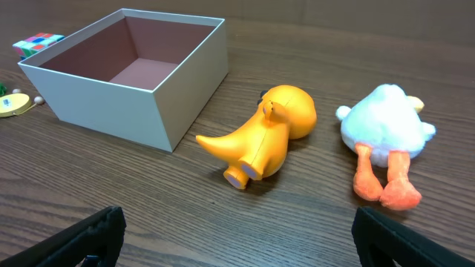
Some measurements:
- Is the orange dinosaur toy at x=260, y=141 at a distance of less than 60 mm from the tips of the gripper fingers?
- no
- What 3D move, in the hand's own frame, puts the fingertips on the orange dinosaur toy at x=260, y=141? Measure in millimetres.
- 23 mm right, 33 mm down and 136 mm forward
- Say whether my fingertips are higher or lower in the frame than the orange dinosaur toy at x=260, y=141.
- lower
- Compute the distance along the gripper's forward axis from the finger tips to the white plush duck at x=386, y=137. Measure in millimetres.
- roughly 145 mm
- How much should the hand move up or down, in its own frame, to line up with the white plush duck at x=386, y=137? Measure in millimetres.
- 33 mm down
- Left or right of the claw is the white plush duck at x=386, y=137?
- right
